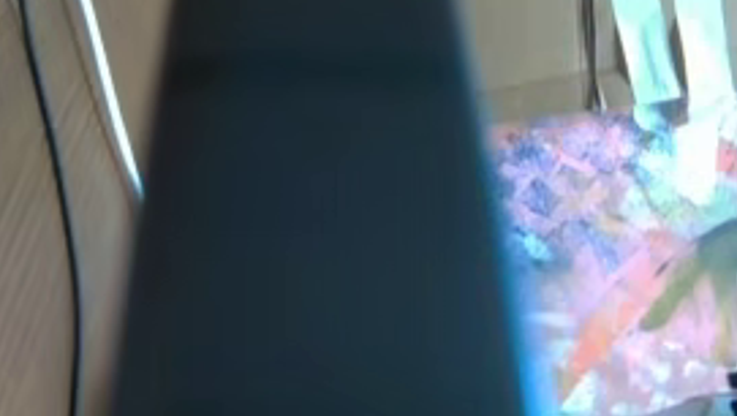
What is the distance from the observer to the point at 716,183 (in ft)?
3.684

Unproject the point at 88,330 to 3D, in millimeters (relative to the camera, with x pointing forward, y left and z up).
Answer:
(521, 167, -72)

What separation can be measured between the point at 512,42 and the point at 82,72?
0.562 m

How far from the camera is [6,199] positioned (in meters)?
0.430

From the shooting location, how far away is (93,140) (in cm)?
57.3

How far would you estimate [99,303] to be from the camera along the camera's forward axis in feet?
1.780

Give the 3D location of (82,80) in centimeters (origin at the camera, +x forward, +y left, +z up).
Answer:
(56.3, 18.8, 8.4)

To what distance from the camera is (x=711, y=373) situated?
1280mm

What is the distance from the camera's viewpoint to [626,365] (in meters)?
1.265

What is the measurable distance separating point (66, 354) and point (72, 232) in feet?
0.238

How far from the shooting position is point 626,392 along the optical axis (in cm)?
129.1

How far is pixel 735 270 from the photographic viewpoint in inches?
46.97

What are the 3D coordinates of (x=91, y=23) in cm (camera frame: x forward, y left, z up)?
(57.3, 18.6, 12.4)

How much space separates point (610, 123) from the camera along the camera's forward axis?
1071mm
